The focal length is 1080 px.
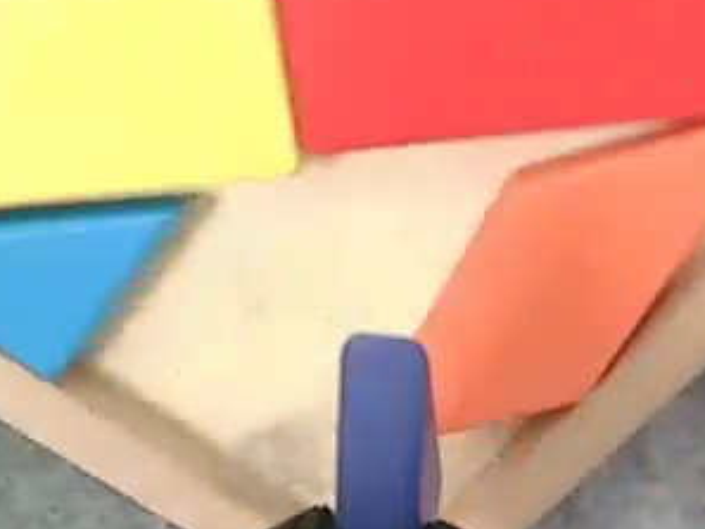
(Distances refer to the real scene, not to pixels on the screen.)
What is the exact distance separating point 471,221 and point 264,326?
3.6 cm

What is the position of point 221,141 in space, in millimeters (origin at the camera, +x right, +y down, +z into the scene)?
(-17, -16, 149)

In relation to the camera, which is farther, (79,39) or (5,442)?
(5,442)

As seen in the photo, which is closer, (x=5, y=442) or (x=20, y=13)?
(x=20, y=13)

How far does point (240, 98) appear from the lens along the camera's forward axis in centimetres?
14.6

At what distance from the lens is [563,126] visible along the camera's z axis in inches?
5.70

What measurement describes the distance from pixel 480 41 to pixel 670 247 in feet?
0.128

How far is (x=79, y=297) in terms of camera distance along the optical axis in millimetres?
160

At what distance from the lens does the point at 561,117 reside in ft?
0.473

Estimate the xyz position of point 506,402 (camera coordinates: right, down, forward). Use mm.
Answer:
(23, 21, 161)

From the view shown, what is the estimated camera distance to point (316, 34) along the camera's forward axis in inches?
5.60

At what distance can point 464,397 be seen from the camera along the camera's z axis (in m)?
0.161

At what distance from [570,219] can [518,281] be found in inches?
0.46

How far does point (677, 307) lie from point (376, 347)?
55mm

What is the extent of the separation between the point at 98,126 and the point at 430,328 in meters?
0.054

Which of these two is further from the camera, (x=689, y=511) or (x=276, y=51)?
(x=689, y=511)

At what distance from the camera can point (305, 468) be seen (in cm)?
17.7

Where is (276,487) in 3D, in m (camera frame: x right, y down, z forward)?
(-0.013, 0.037, 0.178)

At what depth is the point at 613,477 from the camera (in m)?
0.177

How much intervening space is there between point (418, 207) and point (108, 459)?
64mm

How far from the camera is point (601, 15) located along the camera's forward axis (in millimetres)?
138
